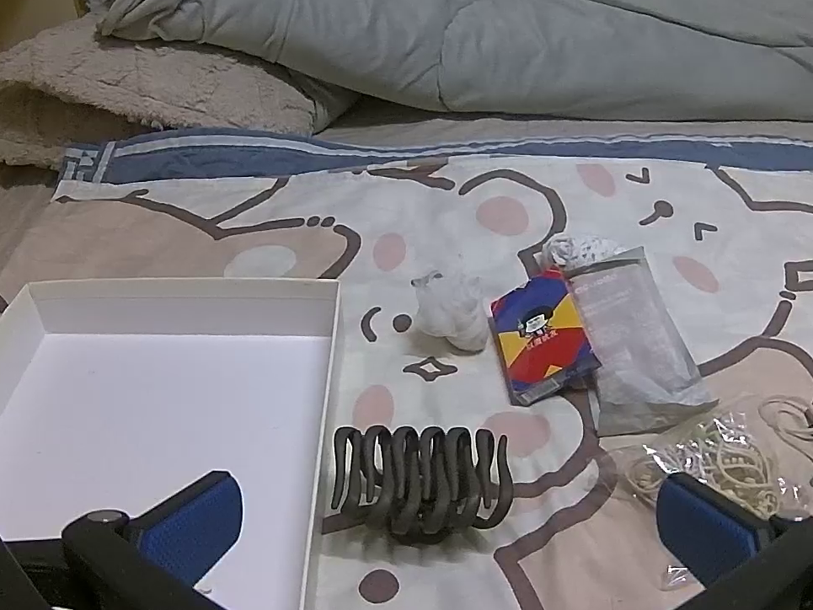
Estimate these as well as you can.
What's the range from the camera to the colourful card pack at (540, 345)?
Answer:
42.3 centimetres
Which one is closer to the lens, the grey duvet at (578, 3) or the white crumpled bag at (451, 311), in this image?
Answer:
the white crumpled bag
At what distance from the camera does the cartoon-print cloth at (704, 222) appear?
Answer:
53.9 centimetres
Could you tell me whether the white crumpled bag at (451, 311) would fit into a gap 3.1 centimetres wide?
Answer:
no
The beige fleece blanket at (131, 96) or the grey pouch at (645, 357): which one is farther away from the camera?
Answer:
the beige fleece blanket
